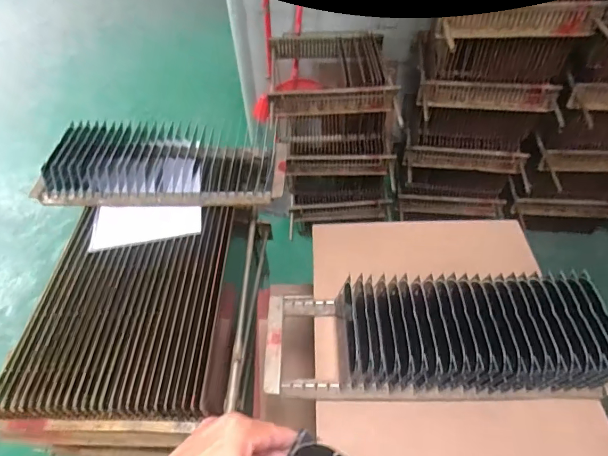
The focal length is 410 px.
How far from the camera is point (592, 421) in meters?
0.61

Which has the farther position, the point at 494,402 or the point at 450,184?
the point at 450,184

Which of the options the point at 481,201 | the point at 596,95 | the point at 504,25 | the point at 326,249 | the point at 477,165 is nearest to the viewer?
the point at 326,249

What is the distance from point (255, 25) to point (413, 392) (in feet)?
4.96

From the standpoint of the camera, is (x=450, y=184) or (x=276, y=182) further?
(x=450, y=184)

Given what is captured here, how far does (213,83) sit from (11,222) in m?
1.43

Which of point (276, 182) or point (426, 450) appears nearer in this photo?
point (426, 450)

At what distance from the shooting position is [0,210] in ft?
7.04

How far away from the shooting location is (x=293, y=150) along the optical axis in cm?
151.3

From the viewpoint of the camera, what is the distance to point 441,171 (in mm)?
1567

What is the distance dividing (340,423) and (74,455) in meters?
0.62

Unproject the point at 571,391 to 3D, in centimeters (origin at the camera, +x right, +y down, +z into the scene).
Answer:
(40.3, 24.6, 61.9)

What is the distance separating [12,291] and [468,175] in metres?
2.01

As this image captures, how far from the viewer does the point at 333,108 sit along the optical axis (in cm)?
135.1

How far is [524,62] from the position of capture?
119.5 centimetres

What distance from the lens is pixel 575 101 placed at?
4.281 feet

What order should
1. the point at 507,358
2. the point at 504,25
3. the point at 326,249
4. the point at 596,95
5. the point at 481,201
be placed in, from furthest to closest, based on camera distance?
the point at 481,201 → the point at 596,95 → the point at 504,25 → the point at 326,249 → the point at 507,358

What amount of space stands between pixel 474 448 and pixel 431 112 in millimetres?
1065

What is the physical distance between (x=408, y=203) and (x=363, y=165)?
0.30m

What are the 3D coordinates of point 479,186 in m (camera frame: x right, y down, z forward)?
(0.688, -0.164, 1.612)

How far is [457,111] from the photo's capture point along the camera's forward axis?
135.7 cm

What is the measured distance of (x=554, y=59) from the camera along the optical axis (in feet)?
3.84

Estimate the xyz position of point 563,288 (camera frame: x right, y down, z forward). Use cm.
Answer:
(40.8, 9.6, 64.8)
